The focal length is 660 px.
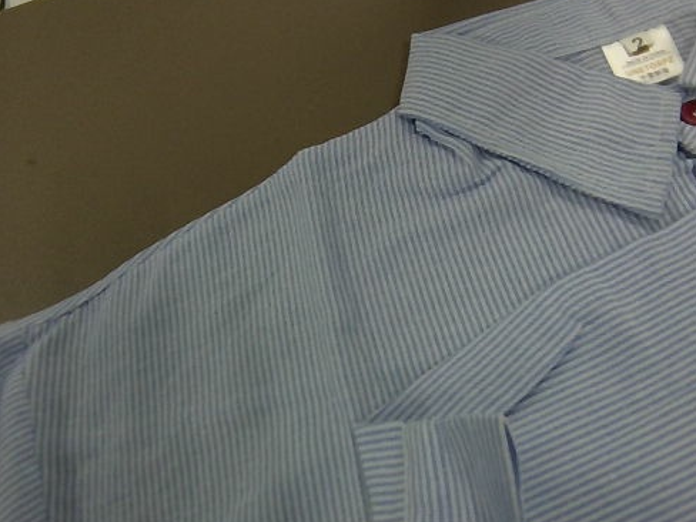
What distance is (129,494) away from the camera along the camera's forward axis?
224 mm

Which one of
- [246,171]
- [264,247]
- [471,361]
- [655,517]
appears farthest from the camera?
[246,171]

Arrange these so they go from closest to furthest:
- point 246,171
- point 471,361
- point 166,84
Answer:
point 471,361
point 246,171
point 166,84

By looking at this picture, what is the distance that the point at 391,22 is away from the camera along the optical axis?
0.299 m

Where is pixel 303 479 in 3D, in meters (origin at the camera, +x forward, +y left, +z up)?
(0.210, 0.014, -0.070)

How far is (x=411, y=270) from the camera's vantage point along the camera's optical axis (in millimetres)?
237

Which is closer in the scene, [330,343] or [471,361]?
[471,361]

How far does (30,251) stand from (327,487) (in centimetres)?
17.0

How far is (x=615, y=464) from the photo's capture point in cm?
18.9

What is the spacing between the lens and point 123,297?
26.2cm

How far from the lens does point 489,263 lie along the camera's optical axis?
9.07 inches

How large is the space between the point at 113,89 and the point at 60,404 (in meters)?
0.156

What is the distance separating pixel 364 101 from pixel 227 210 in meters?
0.074

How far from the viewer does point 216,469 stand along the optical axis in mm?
222

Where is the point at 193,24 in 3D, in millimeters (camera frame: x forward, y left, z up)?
(332, 76, 116)

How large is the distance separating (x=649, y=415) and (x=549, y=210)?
79mm

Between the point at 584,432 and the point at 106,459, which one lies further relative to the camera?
the point at 106,459

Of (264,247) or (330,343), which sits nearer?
(330,343)

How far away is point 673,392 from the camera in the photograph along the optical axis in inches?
7.65

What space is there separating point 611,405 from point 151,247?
0.183m

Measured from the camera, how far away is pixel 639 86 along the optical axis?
0.245 m

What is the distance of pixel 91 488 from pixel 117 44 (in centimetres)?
21.7

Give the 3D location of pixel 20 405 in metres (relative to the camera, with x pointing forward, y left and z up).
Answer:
(0.244, 0.118, -0.052)
